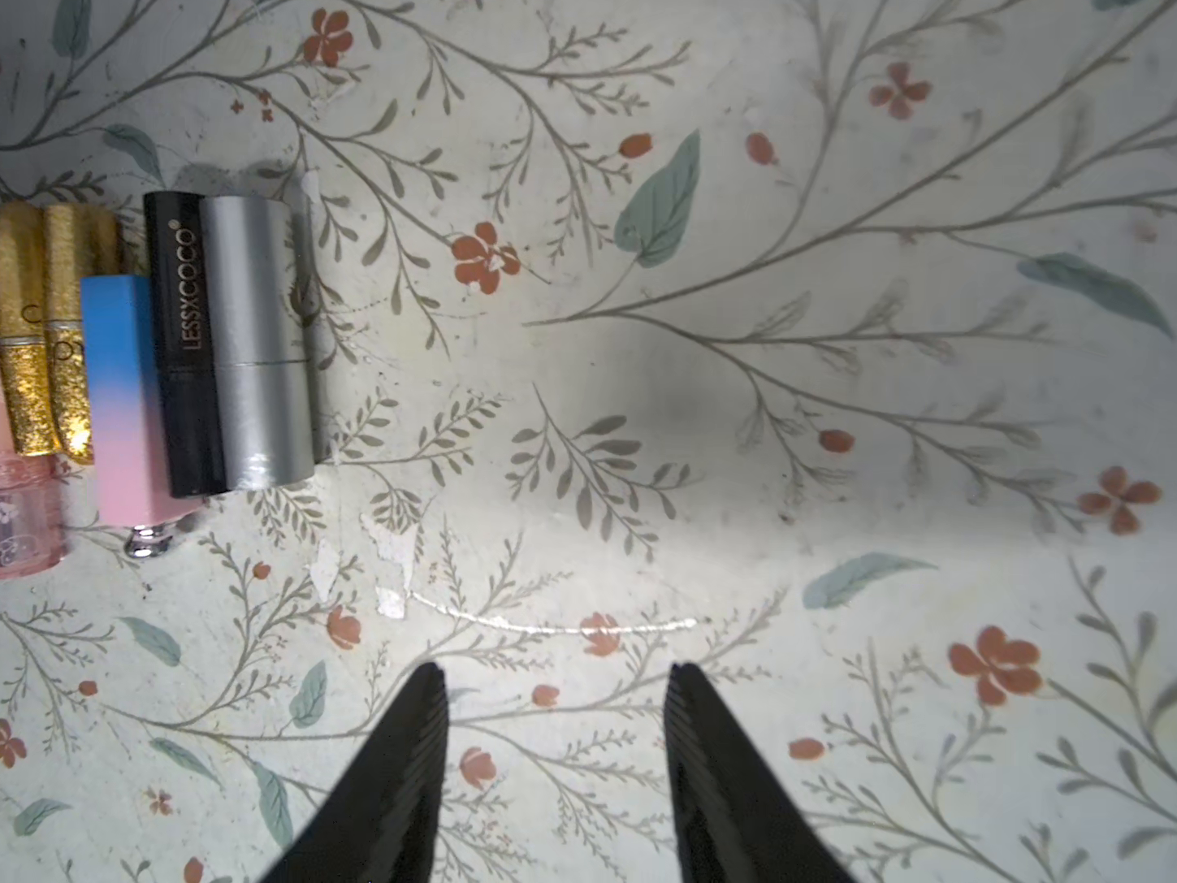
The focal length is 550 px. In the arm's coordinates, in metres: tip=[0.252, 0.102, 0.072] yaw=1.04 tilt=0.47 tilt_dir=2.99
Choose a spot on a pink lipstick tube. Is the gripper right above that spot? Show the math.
Pink lipstick tube: pixel (21, 499)
Where the gripper would land: (606, 570)
Offset right in the picture ≈ -0.191 m
Offset up in the picture ≈ 0.012 m
Picture right, in the arm's axes = (cos(yaw), sin(yaw)) = (cos(1.04), sin(1.04)) = (0.506, 0.862)
Picture up, in the arm's axes = (-sin(yaw), cos(yaw)) = (-0.862, 0.506)
Move = offset right * picture right + offset up * picture up = -0.191 * (0.506, 0.862) + 0.012 * (-0.862, 0.506) = (-0.107, -0.159) m
Target = tip + move = (0.252, 0.102) + (-0.107, -0.159) = (0.145, -0.057) m
Length of the move = sqrt((-0.107)^2 + (-0.159)^2) = 0.192 m
Lined up (within 0.02 m)? 0.192 >= 0.02, so no
